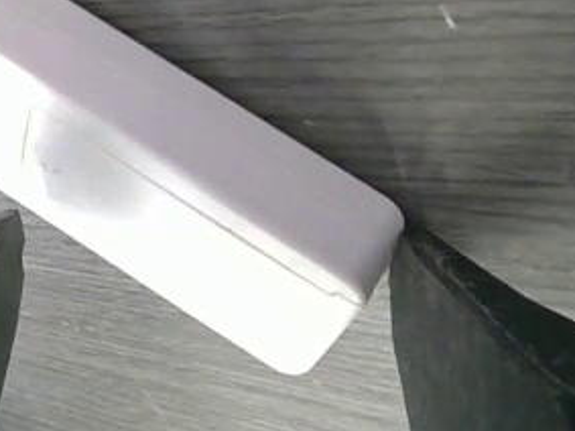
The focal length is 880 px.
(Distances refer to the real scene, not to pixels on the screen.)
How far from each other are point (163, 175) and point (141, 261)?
0.023 meters

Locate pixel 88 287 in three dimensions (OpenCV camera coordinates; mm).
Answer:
(-49, 18, 216)

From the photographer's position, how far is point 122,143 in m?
0.133

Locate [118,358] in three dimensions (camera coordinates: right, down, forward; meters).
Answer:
(-0.045, 0.038, 0.235)

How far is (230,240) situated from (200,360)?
8.6cm

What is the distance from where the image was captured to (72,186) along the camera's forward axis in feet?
0.476

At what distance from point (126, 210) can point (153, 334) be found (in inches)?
3.16

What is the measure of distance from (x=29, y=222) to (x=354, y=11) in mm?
113

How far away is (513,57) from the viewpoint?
0.390ft

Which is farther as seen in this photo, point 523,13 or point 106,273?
point 106,273

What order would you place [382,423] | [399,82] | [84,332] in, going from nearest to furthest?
[399,82] < [382,423] < [84,332]

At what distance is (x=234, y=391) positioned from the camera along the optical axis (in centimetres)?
21.8

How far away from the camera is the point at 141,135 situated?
0.437 feet

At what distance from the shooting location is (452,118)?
130 millimetres

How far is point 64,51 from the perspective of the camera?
0.446 ft

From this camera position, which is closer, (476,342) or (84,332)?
(476,342)

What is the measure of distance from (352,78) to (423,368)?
4.4 centimetres

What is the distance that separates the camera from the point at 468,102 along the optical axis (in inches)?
5.01

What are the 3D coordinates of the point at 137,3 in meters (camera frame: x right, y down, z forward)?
(-0.025, -0.035, 0.141)

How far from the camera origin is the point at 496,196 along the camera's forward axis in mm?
137

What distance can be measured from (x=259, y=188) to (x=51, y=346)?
0.450ft

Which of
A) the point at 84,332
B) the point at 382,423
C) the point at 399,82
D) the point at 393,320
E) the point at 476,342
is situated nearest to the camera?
the point at 476,342
